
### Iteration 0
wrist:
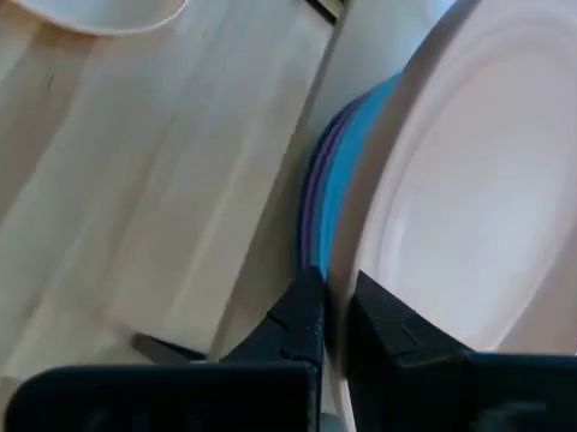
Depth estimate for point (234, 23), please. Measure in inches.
15.0 inches

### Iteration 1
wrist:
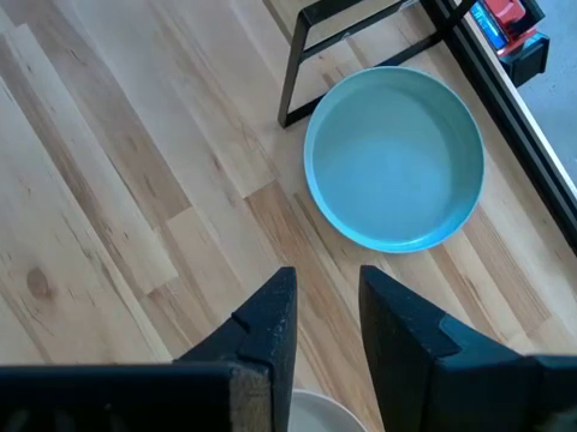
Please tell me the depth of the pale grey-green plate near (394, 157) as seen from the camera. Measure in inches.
15.8 inches
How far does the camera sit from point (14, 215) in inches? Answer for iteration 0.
10.6 inches
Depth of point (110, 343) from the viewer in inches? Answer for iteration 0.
11.6 inches
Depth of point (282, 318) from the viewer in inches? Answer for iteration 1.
2.9 inches
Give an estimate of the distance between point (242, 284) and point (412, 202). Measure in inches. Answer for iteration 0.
4.3 inches
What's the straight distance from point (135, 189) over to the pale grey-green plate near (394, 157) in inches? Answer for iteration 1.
10.2 inches
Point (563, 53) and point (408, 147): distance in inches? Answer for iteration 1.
57.9 inches
